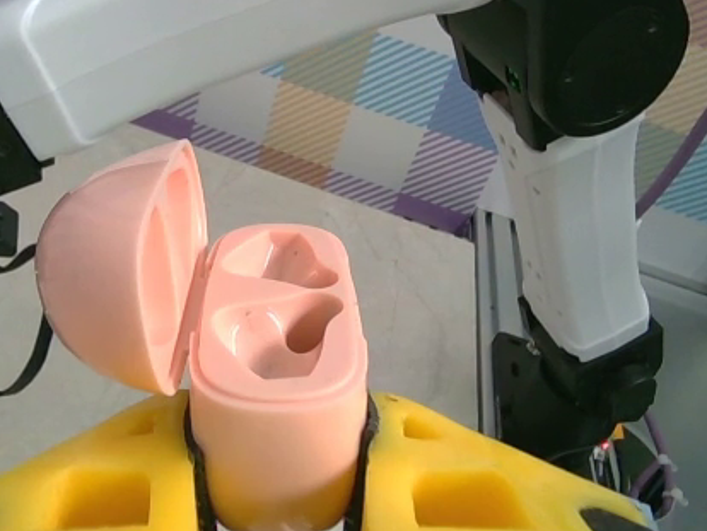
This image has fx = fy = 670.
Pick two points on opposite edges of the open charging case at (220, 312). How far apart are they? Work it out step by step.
Physical span ~ 4.5 cm
Endpoints: (99, 173), (355, 466)
Span in the image = sqrt((355 - 99)**2 + (466 - 173)**2) = 389 px
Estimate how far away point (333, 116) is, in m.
0.776
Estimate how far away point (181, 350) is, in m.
0.083
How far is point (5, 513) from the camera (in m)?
0.060
